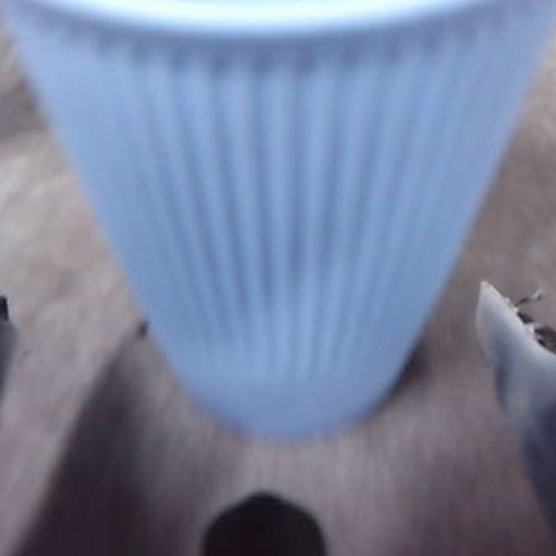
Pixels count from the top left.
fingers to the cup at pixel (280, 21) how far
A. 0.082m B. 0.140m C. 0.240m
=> A. 0.082m
